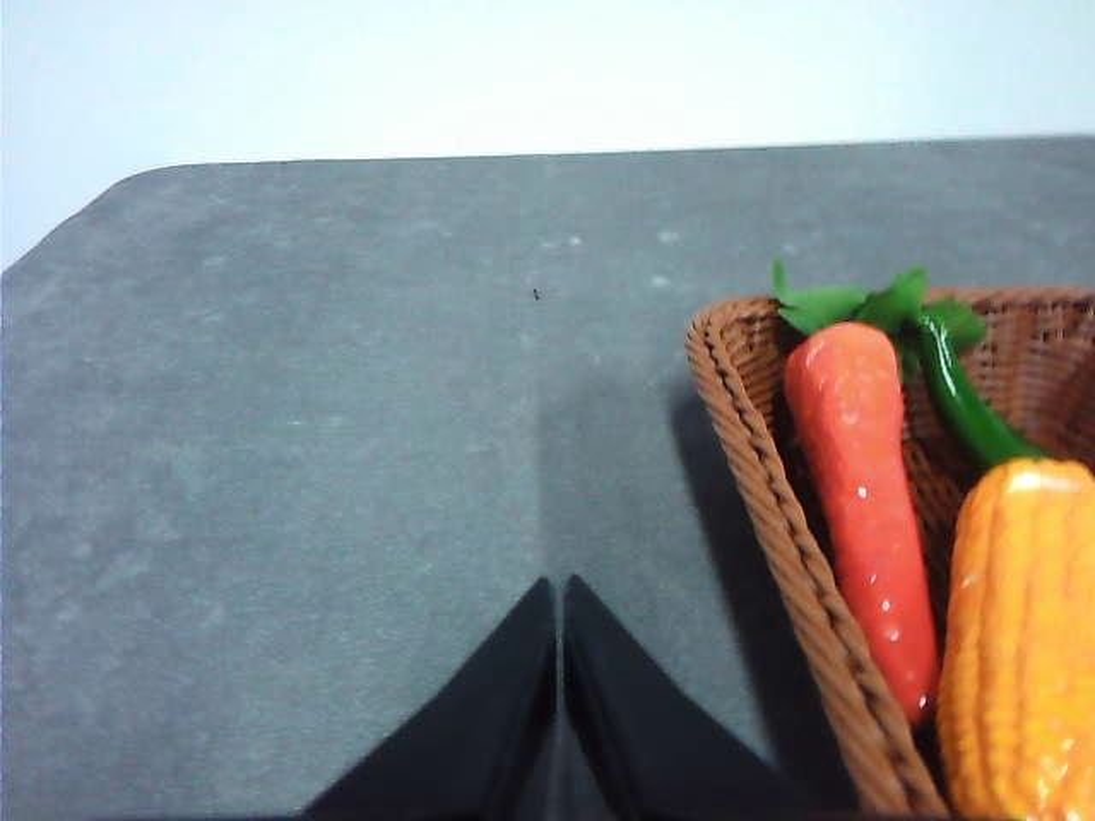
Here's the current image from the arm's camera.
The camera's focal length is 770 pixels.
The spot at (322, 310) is 0.000 metres above the table.
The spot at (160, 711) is 0.000 metres above the table.
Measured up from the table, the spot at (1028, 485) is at 0.059 metres.
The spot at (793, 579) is 0.065 metres above the table.
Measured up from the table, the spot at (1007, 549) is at 0.056 metres.
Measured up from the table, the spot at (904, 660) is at 0.030 metres.
